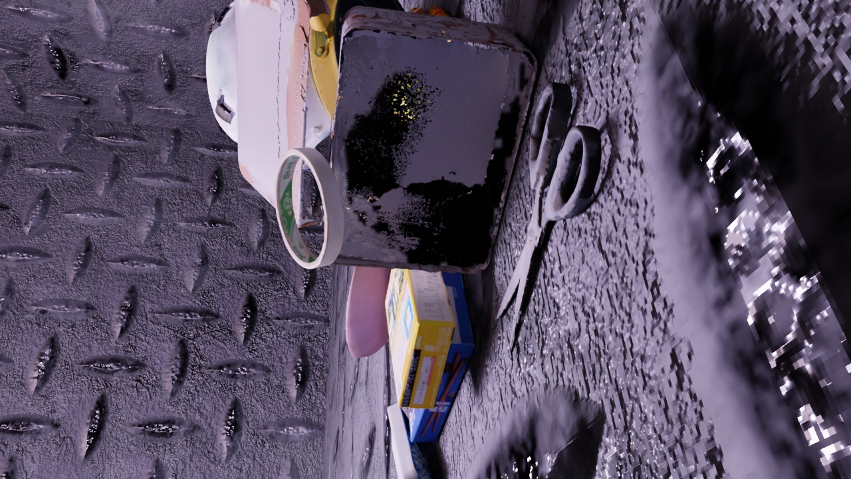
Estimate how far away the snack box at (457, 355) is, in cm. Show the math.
Endpoints: (461, 274), (416, 442)
Actual size ≈ 15.9 cm
Apparent size = √((461 − 416)² + (442 − 274)²) = 174 px
Focal length ≈ 610 px
Distance from the camera = focal length × actual size ÷ apparent size = 610 × 15.9 ÷ 174 = 55.7 cm
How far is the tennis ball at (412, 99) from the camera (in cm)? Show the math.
Endpoints: (411, 71), (411, 121)
Actual size ≈ 5.5 cm
Apparent size = 121 − 71 = 50 px
Distance from the camera = focal length × actual size ÷ apparent size = 610 × 5.5 ÷ 50 = 67.1 cm
